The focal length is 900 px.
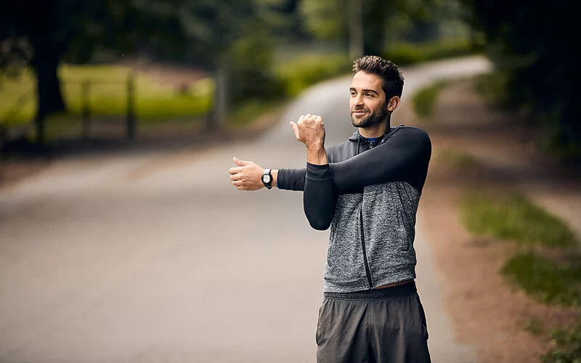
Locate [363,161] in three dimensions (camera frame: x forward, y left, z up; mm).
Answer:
(3809, -309, 85)

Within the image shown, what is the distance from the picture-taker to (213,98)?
32688 mm

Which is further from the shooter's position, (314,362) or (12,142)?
(12,142)

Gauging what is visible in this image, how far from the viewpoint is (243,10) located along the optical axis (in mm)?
32312

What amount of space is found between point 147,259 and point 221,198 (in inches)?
210

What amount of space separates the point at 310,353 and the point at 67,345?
6.37 ft

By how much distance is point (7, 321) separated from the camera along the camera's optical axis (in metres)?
7.88

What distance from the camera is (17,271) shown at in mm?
9930

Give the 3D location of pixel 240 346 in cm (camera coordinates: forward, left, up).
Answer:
(715, 40, -132)

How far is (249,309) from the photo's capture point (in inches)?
328

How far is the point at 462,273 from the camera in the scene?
9953 millimetres

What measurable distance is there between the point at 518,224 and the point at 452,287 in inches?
151

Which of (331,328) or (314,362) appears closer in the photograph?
(331,328)

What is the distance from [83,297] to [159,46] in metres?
20.5

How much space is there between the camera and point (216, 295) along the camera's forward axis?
8875mm

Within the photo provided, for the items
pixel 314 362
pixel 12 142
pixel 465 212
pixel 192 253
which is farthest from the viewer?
pixel 12 142

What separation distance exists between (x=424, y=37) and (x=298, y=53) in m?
12.6

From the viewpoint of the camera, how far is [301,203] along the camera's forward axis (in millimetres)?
15273

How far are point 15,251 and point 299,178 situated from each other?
26.6 feet

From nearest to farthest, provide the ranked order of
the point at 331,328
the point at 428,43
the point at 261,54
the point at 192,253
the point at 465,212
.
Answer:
the point at 331,328
the point at 192,253
the point at 465,212
the point at 261,54
the point at 428,43

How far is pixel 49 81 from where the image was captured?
2964 cm

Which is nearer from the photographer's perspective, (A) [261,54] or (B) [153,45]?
(B) [153,45]

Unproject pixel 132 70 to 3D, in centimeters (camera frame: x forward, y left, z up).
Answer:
(5375, 945, 667)
